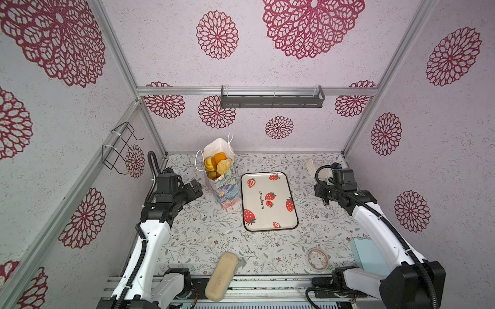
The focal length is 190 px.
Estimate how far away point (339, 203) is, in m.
0.608
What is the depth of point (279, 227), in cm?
92.3
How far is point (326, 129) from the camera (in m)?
1.163
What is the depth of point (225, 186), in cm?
85.4
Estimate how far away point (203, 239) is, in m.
0.890
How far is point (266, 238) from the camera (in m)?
0.891
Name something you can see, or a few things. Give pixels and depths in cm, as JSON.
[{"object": "round tape roll", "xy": [317, 260], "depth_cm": 83.2}, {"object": "beige long baguette loaf", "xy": [226, 264], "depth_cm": 79.2}]
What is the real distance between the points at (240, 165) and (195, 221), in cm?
43.2
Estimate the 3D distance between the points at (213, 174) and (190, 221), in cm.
26.3
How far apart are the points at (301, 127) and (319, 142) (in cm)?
18.8
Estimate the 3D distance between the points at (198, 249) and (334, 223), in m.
0.656
